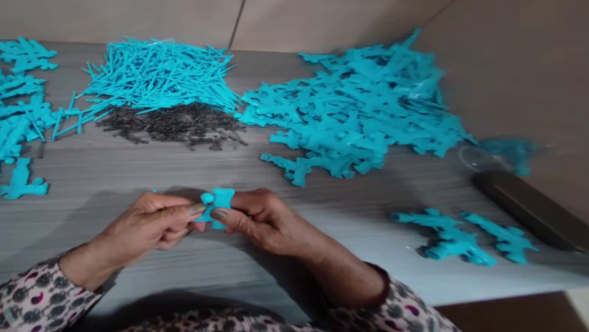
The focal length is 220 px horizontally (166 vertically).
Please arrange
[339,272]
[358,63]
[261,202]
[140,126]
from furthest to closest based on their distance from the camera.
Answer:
1. [358,63]
2. [140,126]
3. [339,272]
4. [261,202]

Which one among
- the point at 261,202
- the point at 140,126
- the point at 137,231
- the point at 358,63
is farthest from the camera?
the point at 358,63

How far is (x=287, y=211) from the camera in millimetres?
237

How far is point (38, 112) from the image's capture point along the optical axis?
223mm

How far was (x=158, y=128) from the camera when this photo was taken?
0.31 m

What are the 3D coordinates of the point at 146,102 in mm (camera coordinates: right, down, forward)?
(-242, -145, 320)

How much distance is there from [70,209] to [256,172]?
27.1 centimetres

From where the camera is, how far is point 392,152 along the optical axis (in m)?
0.50

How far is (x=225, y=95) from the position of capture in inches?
15.68

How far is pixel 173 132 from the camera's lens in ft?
1.06

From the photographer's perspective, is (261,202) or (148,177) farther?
(148,177)

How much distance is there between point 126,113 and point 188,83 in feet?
0.47

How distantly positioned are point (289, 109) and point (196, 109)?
6.67 inches

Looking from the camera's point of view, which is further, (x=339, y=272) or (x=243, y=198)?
(x=339, y=272)

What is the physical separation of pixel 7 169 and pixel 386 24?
2.671 ft

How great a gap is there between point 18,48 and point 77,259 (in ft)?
1.88

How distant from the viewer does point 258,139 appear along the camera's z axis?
0.39 m

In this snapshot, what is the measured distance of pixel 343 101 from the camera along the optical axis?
19.55 inches

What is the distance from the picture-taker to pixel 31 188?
0.635 feet

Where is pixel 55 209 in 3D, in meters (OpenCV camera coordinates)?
(-0.288, 0.083, 0.204)

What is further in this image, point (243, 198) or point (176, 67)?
point (176, 67)

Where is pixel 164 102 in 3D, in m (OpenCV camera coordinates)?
(-0.211, -0.146, 0.332)

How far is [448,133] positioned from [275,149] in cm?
33.2
